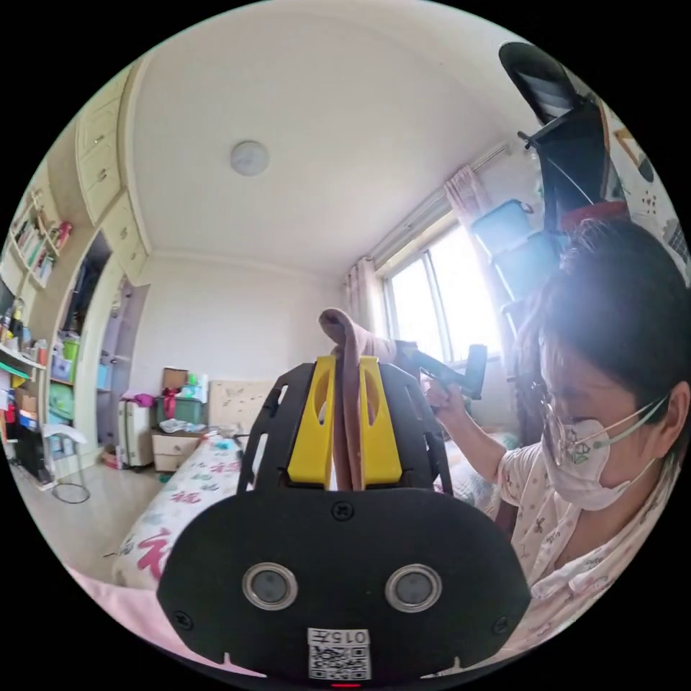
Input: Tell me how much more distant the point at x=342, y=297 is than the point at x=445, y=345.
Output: 5.9 ft.
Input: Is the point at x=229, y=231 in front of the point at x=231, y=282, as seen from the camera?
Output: Yes.
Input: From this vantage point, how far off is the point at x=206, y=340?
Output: 8.6 ft.
